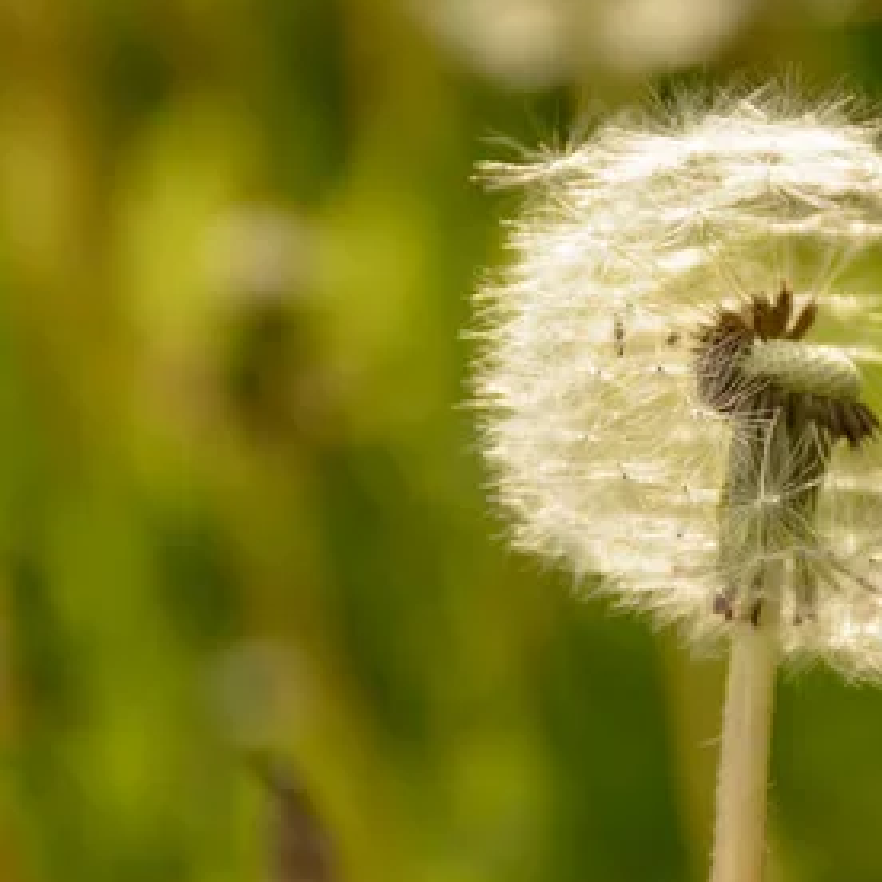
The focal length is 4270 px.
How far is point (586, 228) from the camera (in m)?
0.308
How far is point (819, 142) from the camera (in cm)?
30.1
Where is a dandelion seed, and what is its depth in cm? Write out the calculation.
Location: (727, 388)
Opposite edges: (611, 126), (861, 675)
Size in the image = √((861 − 611)² + (675 − 126)²) = 603 px
Actual size ≈ 4.3 cm
Distance = focal length × actual size / size in the image = 4270 × 4.3 / 603 = 30.4 cm
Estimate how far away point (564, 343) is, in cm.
31.2
